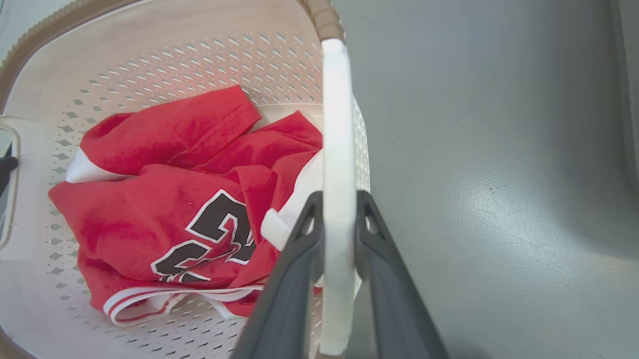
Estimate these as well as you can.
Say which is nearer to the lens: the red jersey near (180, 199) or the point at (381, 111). red jersey near (180, 199)
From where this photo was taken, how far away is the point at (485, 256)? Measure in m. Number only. 0.209
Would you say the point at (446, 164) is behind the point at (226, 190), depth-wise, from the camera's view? yes
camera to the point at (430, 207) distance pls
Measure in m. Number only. 0.225
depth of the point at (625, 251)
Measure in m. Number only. 0.177
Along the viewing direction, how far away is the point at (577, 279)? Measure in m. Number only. 0.187
